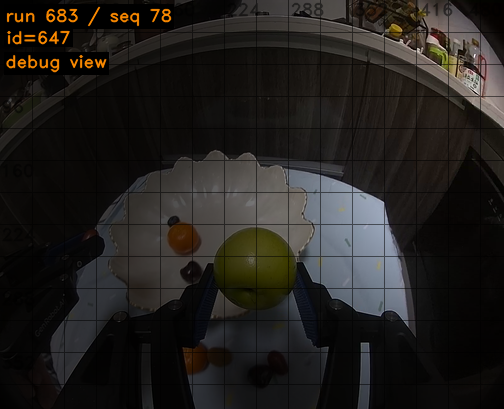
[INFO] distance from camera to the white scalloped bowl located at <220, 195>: 33.9 centimeters
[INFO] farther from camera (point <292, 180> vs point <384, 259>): Point <292, 180>
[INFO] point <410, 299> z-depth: 53.8 centimeters
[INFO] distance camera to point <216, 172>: 33.5 centimeters
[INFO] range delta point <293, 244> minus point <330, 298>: 16.0 centimeters
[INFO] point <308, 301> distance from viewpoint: 7.8 centimeters
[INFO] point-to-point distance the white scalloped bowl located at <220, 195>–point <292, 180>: 14.8 centimeters
